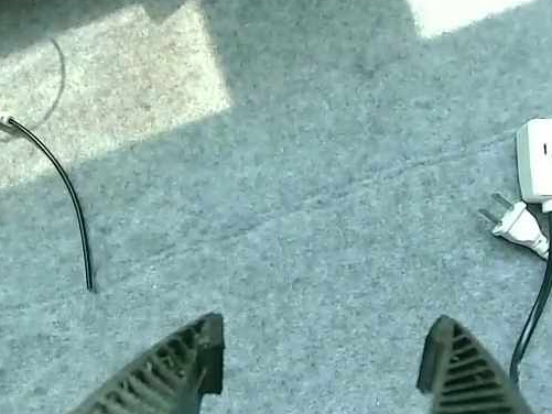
The z-distance from the camera to point [198, 156] is 32.8 cm.
Point [105, 45] is at a depth of 34.6 cm.
From the lens, point [490, 264] is about 31.1 cm away.
